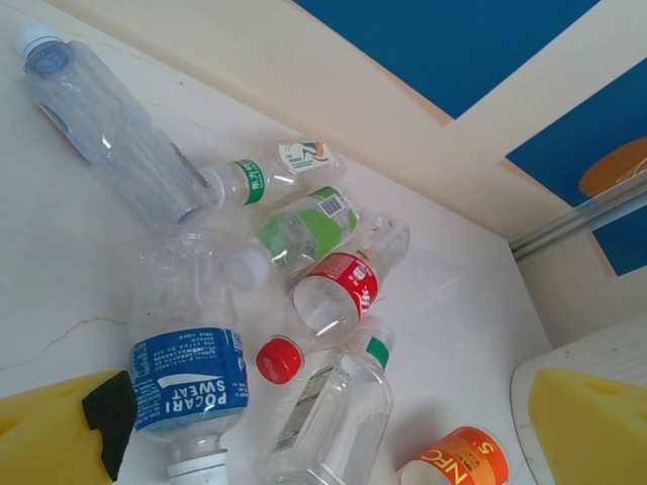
Please tell me the depth of the red-labelled bottle near x=339, y=289 as seen from the camera.
(1) 322 mm
(2) 70 mm
(3) 150 mm
-> (1)
From the camera's point of view, is the spot at x=211, y=50 more than 270 mm away?
(1) No
(2) Yes
-> (2)
Which one is less deep in the scene, the green-labelled bottle near x=303, y=227 or the spot at x=597, y=448?
(1) the green-labelled bottle near x=303, y=227
(2) the spot at x=597, y=448
-> (2)
From where the camera stands, is the blue-labelled bottle near x=190, y=379 or the spot at x=366, y=392 closer?
(1) the blue-labelled bottle near x=190, y=379
(2) the spot at x=366, y=392
-> (1)
Am I right that the spot at x=363, y=407 is closer to the camera than the spot at x=574, y=52, or not?
(1) No
(2) Yes
-> (2)
Tell me which of the spot at x=465, y=77 and the spot at x=114, y=240 sits nearer to the lens.
(1) the spot at x=465, y=77
(2) the spot at x=114, y=240
-> (2)
The spot at x=574, y=52 to the red-labelled bottle near x=339, y=289, how far?
(1) 413 mm
(2) 202 mm
-> (1)
